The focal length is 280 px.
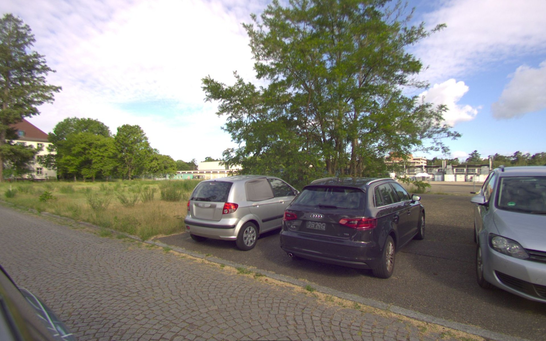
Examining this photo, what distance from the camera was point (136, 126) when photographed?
185 feet

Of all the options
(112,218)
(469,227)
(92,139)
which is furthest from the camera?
(92,139)

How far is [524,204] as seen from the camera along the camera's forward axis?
151 inches

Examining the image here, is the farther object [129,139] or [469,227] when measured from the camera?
[129,139]

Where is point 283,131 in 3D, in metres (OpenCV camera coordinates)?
(0.51, -1.28, 9.71)

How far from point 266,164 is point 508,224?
667 cm

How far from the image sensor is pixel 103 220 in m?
9.03

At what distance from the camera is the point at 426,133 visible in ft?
48.5

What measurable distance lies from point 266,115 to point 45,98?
57.5 meters

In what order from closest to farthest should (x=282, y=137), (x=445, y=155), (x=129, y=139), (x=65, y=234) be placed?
(x=65, y=234)
(x=282, y=137)
(x=445, y=155)
(x=129, y=139)

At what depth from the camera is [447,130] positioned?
45.6 feet

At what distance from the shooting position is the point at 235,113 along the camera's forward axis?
471 inches

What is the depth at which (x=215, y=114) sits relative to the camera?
9.91 meters

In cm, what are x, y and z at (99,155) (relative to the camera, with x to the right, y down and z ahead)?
(-3614, -281, 6049)

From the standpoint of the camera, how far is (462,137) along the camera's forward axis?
13767 mm

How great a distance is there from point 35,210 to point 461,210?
18066 millimetres

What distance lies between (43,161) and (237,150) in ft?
276

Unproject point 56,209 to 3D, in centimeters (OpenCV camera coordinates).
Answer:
(-919, 169, 1229)

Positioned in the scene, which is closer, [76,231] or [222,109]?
[76,231]

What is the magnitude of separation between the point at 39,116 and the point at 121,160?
1532 centimetres

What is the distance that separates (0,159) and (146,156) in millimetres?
23579

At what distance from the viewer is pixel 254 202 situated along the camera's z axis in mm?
5861

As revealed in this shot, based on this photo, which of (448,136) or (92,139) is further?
(92,139)
